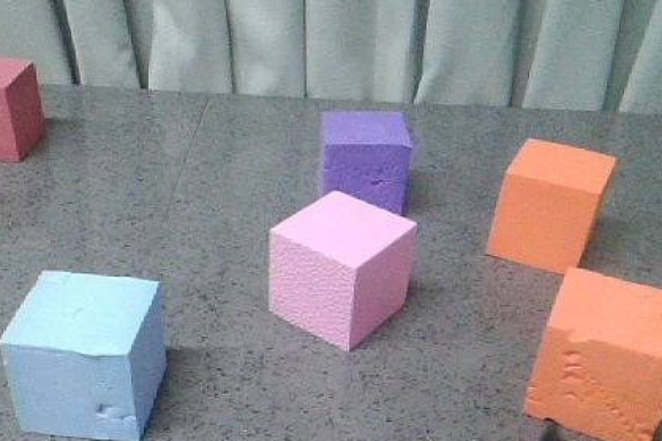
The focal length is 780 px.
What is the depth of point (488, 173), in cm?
62.8
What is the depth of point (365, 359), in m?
0.444
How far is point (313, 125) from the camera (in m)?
0.693
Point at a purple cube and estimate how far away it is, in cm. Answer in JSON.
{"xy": [365, 143], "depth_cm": 53.1}
